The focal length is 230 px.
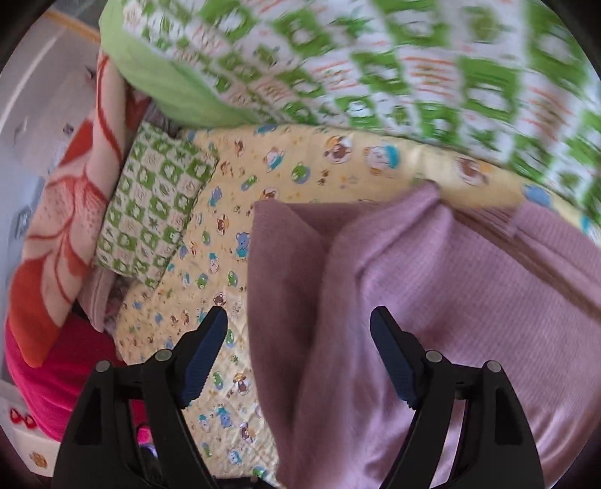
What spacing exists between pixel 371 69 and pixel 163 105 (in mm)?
439

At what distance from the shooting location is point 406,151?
0.17 metres

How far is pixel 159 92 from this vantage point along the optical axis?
1.064ft

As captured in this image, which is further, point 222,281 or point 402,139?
point 222,281

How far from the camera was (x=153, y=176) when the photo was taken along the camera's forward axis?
1.204ft

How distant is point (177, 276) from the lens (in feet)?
1.33

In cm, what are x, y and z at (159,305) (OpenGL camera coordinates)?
(-30.3, -12.4, -42.7)

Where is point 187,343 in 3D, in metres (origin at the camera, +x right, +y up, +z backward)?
(-0.043, -0.037, -0.077)

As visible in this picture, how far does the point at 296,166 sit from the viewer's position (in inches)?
9.54

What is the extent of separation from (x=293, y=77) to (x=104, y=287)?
62.8 cm

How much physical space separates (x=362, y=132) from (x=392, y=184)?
0.06 metres

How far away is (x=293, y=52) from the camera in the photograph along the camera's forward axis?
0.525 feet

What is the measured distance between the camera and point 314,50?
0.498 feet

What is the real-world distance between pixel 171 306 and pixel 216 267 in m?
0.17

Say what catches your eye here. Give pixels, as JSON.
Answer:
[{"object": "green-and-white checked bedding", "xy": [413, 56]}]

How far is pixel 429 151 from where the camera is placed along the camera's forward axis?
152 millimetres

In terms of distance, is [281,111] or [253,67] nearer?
[253,67]

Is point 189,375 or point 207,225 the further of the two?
point 207,225
